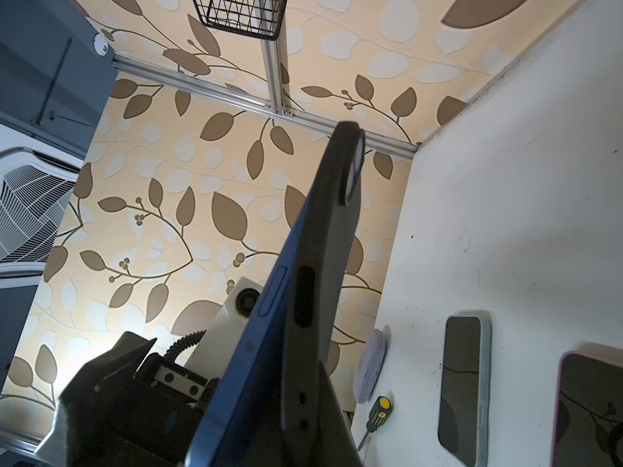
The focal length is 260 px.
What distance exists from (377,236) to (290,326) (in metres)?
0.750

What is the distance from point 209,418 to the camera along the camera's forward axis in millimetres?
63

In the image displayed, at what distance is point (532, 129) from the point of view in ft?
1.106

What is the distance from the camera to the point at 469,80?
506mm

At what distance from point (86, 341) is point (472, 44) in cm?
110.3

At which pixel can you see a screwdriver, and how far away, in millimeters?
(376, 413), 498 millimeters

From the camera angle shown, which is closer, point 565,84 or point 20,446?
point 565,84

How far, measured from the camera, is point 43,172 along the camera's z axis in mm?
1711

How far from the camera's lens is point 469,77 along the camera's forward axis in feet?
1.642

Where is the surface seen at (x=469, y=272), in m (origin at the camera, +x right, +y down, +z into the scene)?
(0.221, 0.051, 0.382)

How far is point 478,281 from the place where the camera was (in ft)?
1.177

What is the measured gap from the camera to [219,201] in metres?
0.771

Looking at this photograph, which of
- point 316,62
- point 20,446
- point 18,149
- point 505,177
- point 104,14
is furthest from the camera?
point 18,149

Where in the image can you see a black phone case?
(326, 250)

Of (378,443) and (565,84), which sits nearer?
(565,84)

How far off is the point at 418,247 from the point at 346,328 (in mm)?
327

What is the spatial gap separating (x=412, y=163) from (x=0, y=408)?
129.6 centimetres

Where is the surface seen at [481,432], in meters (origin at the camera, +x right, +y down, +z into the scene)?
(0.175, 0.193, 0.284)

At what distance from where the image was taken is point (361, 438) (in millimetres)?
588
